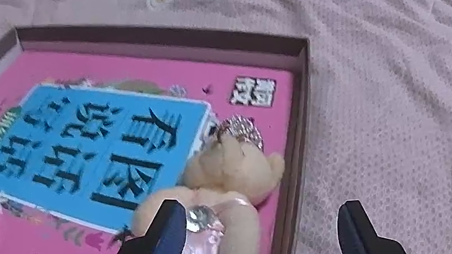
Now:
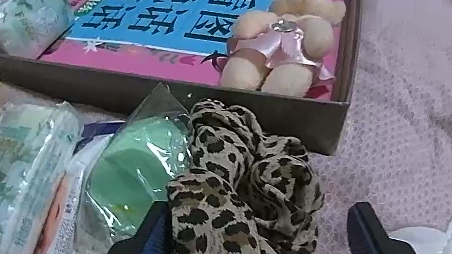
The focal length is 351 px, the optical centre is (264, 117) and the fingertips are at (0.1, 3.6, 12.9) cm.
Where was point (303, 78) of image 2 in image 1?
out of view
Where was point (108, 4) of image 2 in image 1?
[16, 134]
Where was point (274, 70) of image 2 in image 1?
out of view
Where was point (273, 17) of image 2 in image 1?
[188, 195]
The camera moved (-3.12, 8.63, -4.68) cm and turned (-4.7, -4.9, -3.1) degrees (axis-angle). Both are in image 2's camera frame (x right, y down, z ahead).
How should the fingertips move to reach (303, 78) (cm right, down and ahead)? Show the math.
Match in image 1: out of view, so can't triangulate
Depth by eye ≈ 18.0 cm
Right of the camera = (x - centre x) · depth / focal length = (303 - 264) · 18.0 / 351 = 2.0 cm
Down from the camera = (y - centre y) · depth / focal length = (78 - 117) · 18.0 / 351 = -2.0 cm
From the fingertips = (right, down, depth) - fingertips = (2.0, -2.0, 18.0) - (0.1, 3.6, 12.9) = (1.9, -5.6, 5.1) cm
Between the fingers? no
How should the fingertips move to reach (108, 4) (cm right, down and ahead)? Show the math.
Match in image 1: (16, 134)
Lens distortion: too large to triangulate
Depth by eye ≈ 28.3 cm
Right of the camera ≈ -14.1 cm
Down from the camera ≈ -10.1 cm
From the fingertips = (right, down, depth) - fingertips = (-14.1, -10.1, 28.3) - (0.1, 3.6, 12.9) = (-14.2, -13.7, 15.4) cm
Between the fingers? no
